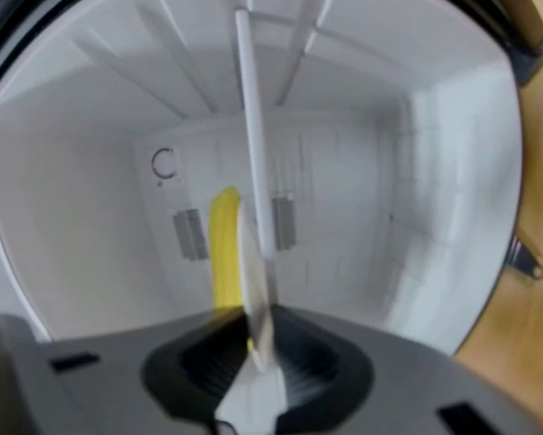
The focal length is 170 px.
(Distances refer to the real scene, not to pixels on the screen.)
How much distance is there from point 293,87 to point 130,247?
0.28 meters

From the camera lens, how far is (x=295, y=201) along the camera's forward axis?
258 millimetres

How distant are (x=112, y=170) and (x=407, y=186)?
15.25 inches

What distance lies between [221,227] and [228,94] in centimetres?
13.5

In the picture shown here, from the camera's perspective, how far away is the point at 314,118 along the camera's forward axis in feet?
0.75

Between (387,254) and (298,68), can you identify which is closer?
(298,68)

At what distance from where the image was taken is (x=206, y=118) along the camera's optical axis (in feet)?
0.69

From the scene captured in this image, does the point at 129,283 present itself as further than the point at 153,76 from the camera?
Yes

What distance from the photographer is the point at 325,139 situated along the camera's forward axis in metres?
0.24

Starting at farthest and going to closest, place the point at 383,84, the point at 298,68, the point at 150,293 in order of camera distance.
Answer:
the point at 150,293, the point at 383,84, the point at 298,68

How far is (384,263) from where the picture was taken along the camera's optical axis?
265mm

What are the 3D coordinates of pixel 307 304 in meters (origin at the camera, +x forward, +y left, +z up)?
(0.313, -0.071, -0.167)

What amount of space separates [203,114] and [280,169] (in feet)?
0.41

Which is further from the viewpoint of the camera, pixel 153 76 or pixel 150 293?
pixel 150 293

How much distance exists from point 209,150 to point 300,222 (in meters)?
0.17

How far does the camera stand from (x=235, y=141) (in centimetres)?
23.0

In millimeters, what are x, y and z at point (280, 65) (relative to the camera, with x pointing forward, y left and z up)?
(113, -9, 120)

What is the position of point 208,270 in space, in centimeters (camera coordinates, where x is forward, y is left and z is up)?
(27.7, 10.8, -9.1)

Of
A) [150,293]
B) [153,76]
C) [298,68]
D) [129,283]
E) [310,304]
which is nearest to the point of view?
[153,76]

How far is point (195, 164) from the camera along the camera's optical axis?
23.2 centimetres

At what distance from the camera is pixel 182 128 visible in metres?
0.21

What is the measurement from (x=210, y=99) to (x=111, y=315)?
0.26 m

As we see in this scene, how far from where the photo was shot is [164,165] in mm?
226
